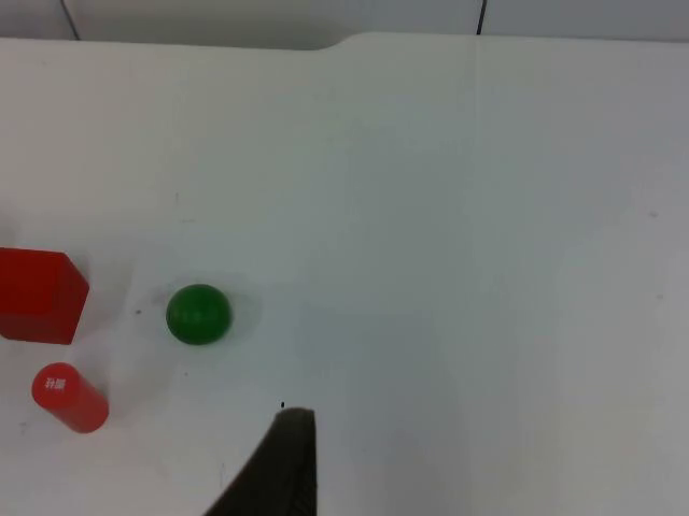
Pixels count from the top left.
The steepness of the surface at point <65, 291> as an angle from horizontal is 90 deg.
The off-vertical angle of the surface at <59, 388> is 87 deg.
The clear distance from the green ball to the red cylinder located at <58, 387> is 5.9 cm.
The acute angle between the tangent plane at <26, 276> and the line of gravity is 88 deg.
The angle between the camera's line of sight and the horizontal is 59 deg.
